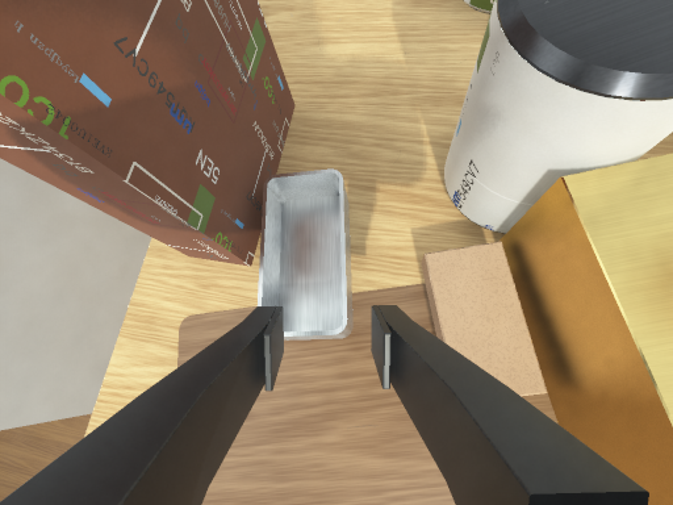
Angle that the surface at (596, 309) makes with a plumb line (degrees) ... 0°
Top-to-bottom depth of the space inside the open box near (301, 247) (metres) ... 0.03 m
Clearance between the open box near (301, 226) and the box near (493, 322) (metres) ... 0.04 m
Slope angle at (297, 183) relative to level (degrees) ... 90°
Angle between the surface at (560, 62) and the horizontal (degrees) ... 45°
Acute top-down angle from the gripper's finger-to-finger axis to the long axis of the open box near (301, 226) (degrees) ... 90°
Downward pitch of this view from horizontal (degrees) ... 71°
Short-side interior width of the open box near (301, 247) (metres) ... 0.04 m
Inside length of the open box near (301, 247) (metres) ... 0.08 m
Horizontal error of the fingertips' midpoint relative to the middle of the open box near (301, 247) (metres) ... 0.05 m
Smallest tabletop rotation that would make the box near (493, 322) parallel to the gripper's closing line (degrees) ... 84°
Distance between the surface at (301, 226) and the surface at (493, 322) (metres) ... 0.12 m
